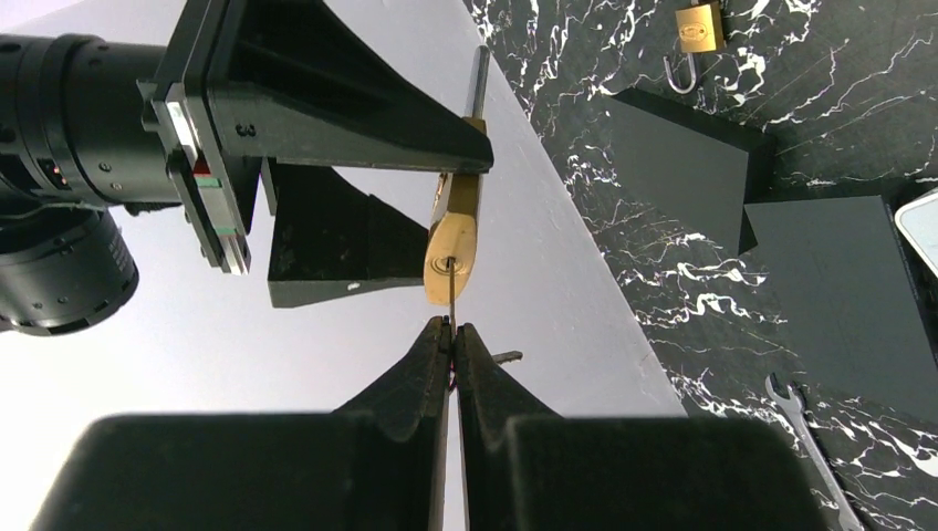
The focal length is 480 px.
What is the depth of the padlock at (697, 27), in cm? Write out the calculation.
Physical size: about 3.1 cm
Opposite edges: (679, 30), (721, 24)
Size in the image = sqrt((721 - 679)^2 + (30 - 24)^2) = 42 px
Depth = focal length * physical size / size in the image = 480 * 3.1 / 42 = 35.4 cm
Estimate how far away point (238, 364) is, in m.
0.643
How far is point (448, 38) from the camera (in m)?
0.724
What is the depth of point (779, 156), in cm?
34.2
